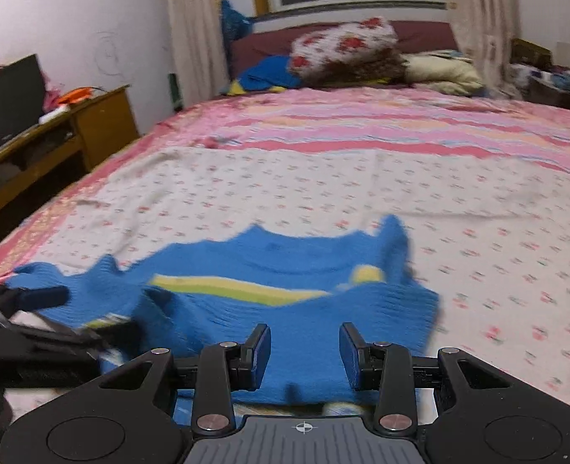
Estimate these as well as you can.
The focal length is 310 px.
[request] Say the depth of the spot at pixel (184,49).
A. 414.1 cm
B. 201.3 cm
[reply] B. 201.3 cm
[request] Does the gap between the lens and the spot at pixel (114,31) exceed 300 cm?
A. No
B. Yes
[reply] A. No
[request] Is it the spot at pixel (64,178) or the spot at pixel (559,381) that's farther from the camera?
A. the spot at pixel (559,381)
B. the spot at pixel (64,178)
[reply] B. the spot at pixel (64,178)
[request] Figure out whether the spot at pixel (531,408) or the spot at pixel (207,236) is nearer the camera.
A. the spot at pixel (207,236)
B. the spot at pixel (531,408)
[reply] B. the spot at pixel (531,408)
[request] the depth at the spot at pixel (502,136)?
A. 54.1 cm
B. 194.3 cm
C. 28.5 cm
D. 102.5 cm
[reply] A. 54.1 cm
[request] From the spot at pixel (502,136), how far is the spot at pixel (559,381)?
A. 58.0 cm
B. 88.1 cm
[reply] A. 58.0 cm
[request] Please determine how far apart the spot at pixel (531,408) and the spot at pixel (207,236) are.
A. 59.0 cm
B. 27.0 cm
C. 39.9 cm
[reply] C. 39.9 cm
